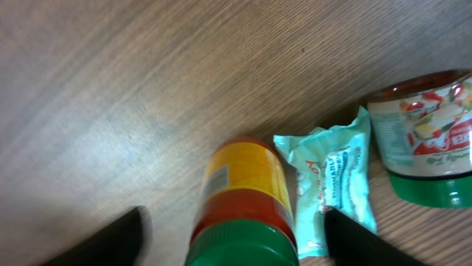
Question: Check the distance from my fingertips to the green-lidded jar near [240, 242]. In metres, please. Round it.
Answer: 0.01

